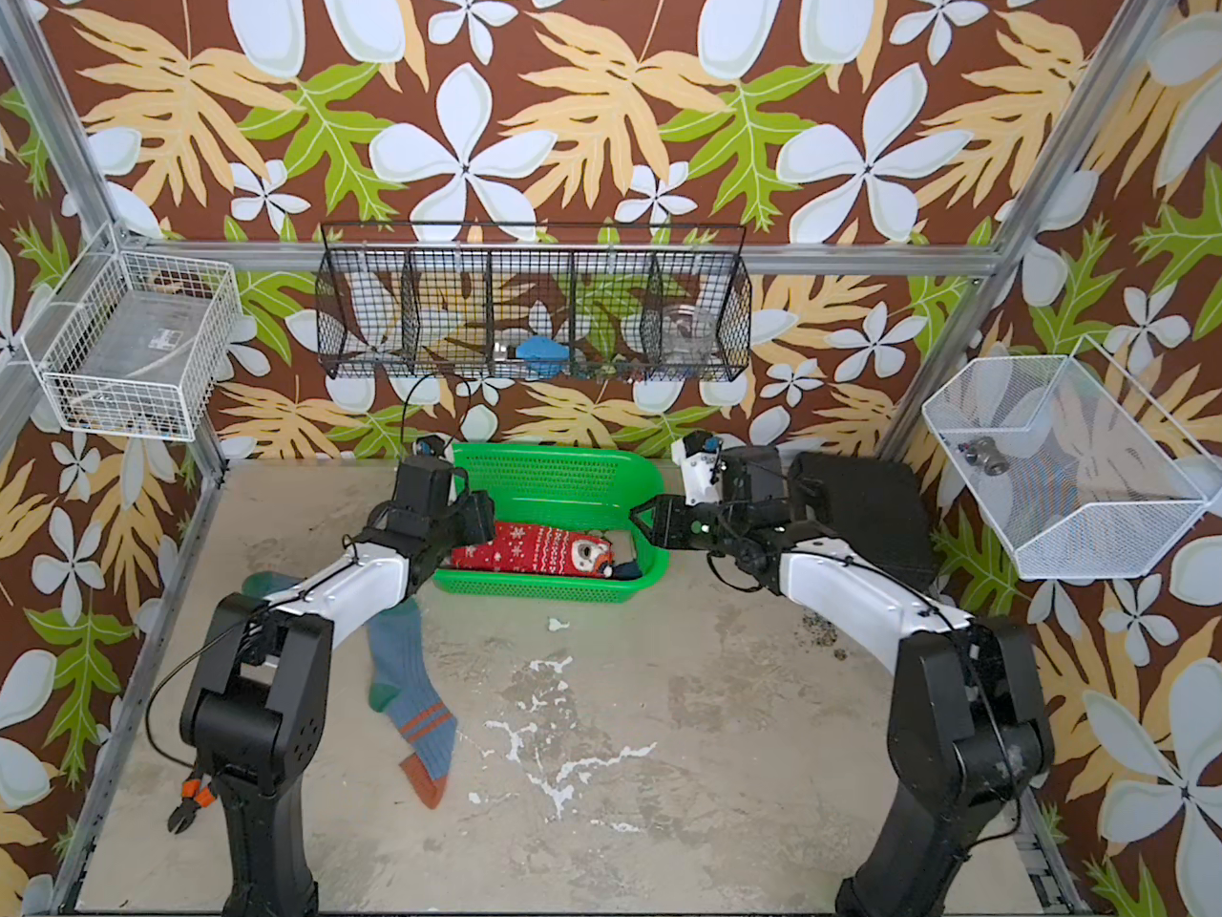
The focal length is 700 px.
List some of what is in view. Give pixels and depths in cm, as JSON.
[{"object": "black wire shelf basket", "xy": [410, 300], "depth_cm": 98.8}, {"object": "white mesh basket", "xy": [1076, 471], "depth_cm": 83.1}, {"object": "white wire basket", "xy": [130, 346], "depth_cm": 86.2}]
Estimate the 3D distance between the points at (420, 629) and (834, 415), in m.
0.78
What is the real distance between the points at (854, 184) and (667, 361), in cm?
31.2
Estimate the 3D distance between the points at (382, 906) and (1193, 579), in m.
0.91
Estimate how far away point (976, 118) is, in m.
0.83
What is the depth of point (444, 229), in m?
0.93
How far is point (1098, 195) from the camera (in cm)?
81.6
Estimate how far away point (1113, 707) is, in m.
0.78
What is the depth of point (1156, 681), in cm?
72.4
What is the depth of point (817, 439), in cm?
123.6
